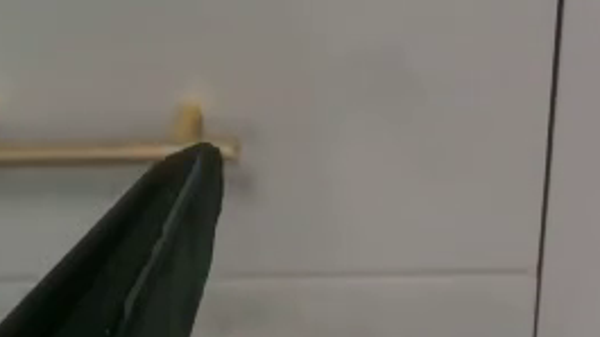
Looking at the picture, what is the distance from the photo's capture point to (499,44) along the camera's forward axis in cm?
30.5

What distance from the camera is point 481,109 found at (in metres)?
0.33

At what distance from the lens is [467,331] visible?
0.46 meters

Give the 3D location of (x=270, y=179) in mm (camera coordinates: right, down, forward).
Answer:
(-13, 6, 380)

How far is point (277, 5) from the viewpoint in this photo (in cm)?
30.6

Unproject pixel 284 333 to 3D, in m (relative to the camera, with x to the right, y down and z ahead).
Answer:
(-0.008, 0.104, 0.478)

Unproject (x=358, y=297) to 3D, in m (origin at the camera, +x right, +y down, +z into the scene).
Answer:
(0.036, 0.077, 0.443)

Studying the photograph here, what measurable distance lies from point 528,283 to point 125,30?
10.03 inches

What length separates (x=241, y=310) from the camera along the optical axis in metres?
0.46

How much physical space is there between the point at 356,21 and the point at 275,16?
0.03 meters

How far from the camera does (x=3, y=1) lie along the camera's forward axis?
1.054 ft

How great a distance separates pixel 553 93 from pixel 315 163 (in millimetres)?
120

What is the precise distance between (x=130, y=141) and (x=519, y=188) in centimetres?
19.0

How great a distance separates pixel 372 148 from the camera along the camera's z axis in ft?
1.17

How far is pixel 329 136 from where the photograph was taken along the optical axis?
35.5 cm

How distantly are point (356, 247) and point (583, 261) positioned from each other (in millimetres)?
128

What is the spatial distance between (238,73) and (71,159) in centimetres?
8.5

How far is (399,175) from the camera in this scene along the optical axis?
36.8cm
